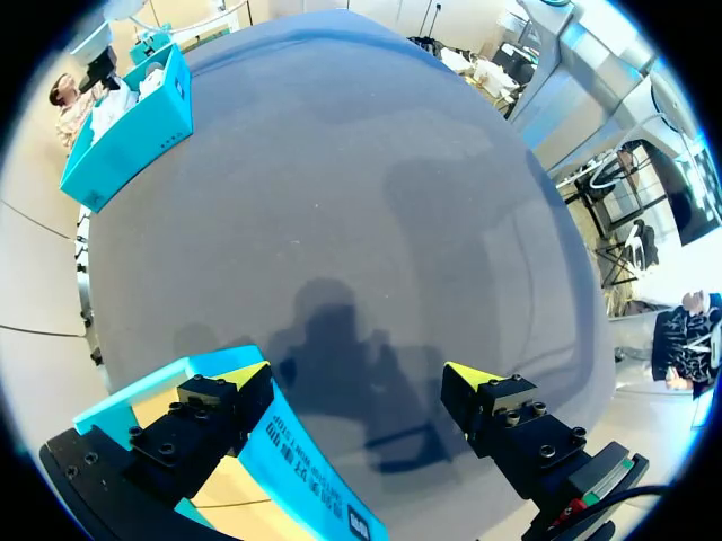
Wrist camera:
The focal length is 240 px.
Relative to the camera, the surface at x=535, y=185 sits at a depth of 35.9 cm.
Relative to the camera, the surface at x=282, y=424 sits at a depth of 20.1 cm.
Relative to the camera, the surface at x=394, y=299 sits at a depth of 28.9 cm.
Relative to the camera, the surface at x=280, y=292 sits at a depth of 27.8 cm.
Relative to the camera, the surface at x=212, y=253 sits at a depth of 27.8 cm.
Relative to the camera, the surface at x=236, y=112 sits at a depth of 33.0 cm.
